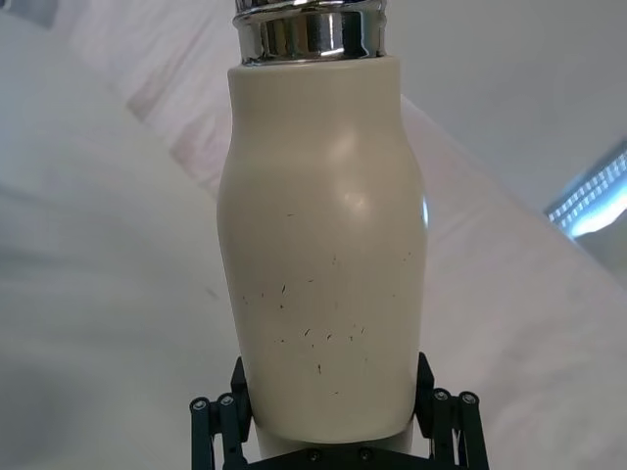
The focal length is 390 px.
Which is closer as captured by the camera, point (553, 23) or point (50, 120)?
point (50, 120)

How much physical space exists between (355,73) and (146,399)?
0.272m

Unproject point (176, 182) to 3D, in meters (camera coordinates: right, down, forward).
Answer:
(-0.211, -0.089, 0.583)

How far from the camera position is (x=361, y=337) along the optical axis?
11.6cm

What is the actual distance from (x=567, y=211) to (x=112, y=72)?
87.4 cm

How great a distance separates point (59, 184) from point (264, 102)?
386mm

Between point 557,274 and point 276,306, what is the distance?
49.3cm

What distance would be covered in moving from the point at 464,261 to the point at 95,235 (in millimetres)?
444

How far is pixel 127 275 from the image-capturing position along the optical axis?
358 mm

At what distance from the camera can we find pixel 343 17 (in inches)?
3.67

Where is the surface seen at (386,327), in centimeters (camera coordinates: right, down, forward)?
(2.2, 2.7, 11.9)

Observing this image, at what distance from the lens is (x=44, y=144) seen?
42.5 centimetres

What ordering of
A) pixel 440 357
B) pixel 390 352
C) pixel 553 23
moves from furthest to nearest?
pixel 553 23 → pixel 440 357 → pixel 390 352

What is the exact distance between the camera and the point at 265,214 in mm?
103

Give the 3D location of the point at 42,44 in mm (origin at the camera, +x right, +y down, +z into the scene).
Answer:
(-458, -330, 640)

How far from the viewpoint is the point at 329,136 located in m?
0.097

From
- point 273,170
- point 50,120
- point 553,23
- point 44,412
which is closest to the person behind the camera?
point 273,170

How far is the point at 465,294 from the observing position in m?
0.526

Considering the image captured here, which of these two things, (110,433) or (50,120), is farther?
(50,120)

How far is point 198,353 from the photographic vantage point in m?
0.343

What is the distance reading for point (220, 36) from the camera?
0.641m

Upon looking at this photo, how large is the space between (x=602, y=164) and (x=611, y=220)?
9.8cm

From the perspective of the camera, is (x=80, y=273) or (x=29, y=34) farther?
(x=29, y=34)
